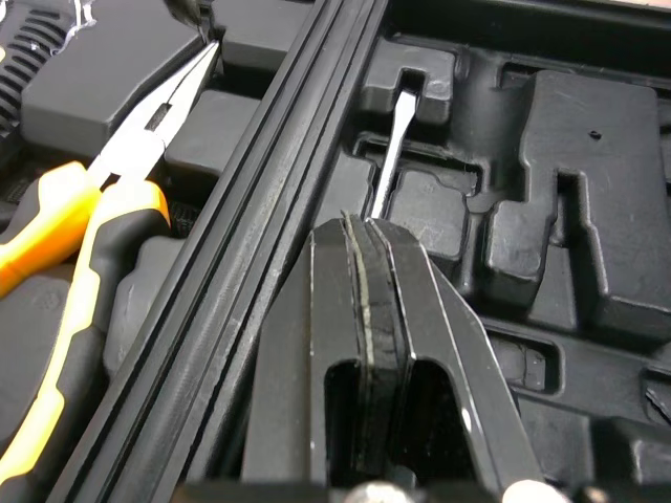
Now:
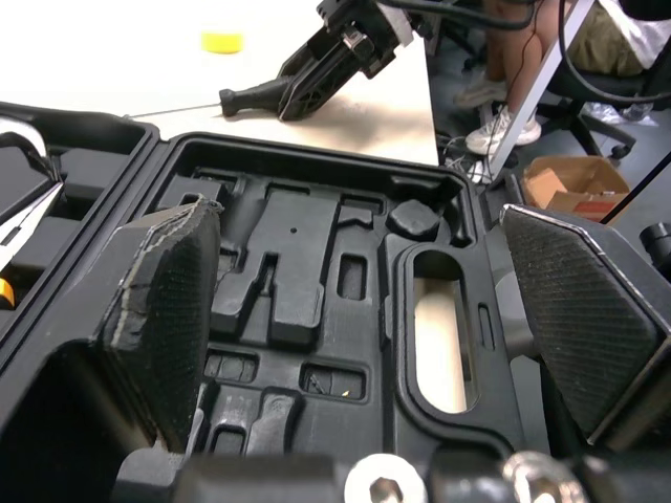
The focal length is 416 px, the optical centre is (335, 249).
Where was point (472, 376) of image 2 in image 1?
out of view
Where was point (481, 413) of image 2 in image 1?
out of view
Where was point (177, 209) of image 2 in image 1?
moved
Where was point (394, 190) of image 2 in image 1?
out of view
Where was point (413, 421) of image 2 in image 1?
out of view
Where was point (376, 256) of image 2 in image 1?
out of view
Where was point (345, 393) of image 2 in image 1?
out of view
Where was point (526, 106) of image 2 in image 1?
out of view
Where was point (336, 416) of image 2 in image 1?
out of view
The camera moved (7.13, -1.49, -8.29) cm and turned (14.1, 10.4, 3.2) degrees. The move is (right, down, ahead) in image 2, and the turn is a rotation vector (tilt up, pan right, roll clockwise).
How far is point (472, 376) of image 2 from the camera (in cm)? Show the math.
Same point in image 1: out of view, so can't triangulate
Estimated depth: about 18.5 cm
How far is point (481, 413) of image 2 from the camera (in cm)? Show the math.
Same point in image 1: out of view, so can't triangulate
Estimated depth: about 16.8 cm
